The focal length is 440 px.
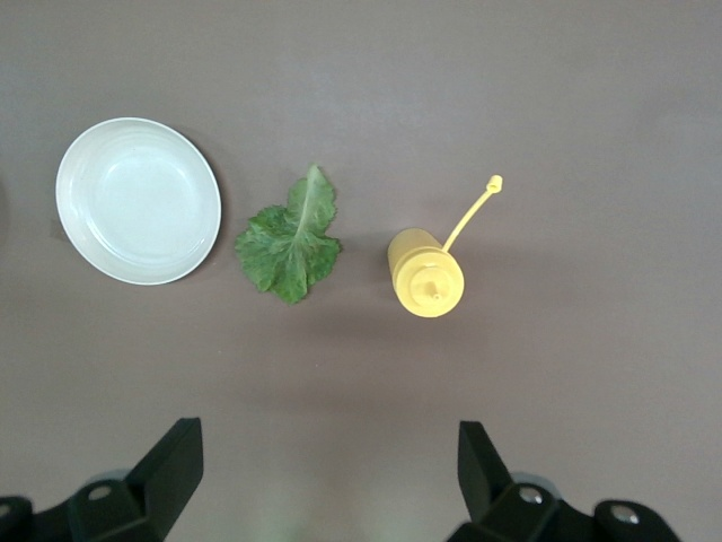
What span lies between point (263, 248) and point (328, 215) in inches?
3.59

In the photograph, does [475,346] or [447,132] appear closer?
[447,132]

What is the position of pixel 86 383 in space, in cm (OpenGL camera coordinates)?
(-38.5, -15.3, -60.1)

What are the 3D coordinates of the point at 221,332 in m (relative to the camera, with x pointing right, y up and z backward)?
(-0.189, -0.080, -0.582)

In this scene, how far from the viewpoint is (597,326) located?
57.4 centimetres

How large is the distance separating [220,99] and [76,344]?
382 millimetres

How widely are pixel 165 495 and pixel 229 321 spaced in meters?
0.472

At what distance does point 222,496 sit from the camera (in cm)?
64.0

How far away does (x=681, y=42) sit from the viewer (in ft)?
1.623

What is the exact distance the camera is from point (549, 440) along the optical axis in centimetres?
61.3

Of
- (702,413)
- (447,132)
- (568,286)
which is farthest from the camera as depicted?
(702,413)

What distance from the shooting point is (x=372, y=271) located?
1.840 feet

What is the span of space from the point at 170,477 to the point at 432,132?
476 mm

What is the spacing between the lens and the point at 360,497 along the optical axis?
638 millimetres

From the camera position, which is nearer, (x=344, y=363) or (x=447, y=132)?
(x=447, y=132)

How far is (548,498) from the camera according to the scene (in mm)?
103

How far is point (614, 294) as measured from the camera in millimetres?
563

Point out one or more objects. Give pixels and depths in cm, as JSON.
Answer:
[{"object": "lettuce leaf", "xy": [290, 239], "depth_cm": 53.4}]
